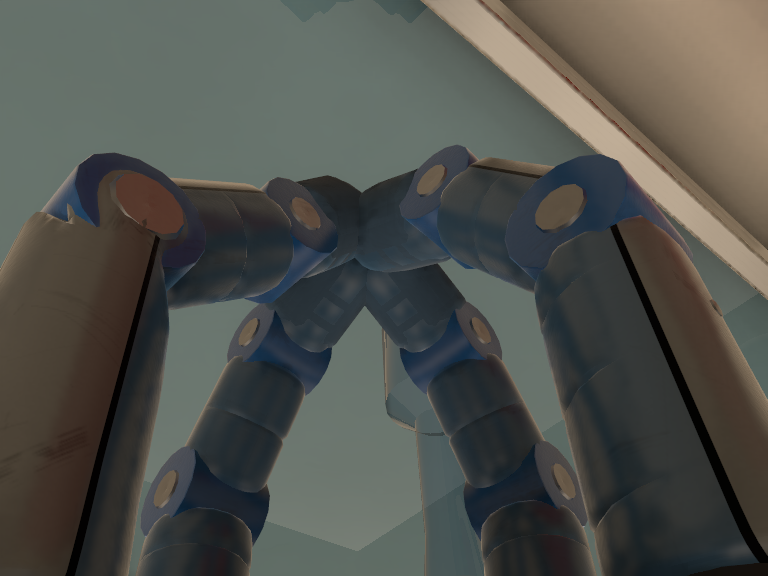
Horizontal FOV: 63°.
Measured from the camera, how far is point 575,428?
6.1cm

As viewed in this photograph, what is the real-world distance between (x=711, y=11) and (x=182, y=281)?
0.242m

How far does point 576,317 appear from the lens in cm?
6.6

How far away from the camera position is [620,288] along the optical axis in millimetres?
65

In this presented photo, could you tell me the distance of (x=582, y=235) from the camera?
0.238 ft

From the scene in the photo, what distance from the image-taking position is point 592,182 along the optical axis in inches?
3.03

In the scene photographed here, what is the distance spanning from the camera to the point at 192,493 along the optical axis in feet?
0.367

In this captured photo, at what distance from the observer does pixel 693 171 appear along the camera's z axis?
0.937ft

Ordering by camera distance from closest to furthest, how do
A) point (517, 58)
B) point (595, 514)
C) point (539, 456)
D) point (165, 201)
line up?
point (595, 514) → point (165, 201) → point (539, 456) → point (517, 58)

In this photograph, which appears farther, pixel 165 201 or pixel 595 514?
pixel 165 201

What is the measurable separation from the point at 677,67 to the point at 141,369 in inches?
10.13

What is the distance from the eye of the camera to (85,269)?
6.4 centimetres

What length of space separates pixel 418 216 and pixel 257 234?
0.028 meters

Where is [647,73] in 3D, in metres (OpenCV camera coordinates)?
(0.107, -0.087, 0.254)

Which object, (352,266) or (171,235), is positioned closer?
(171,235)

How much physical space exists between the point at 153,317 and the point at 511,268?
4.8 centimetres

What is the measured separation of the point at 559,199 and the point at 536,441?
0.060 metres

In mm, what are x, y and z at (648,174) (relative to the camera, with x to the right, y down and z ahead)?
(100, -43, 235)

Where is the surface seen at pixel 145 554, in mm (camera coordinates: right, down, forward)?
(-41, 46, 108)

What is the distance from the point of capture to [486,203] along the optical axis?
91 millimetres

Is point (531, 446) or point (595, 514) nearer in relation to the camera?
point (595, 514)

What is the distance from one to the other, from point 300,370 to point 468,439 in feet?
0.121

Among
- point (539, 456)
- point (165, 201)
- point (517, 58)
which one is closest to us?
point (165, 201)
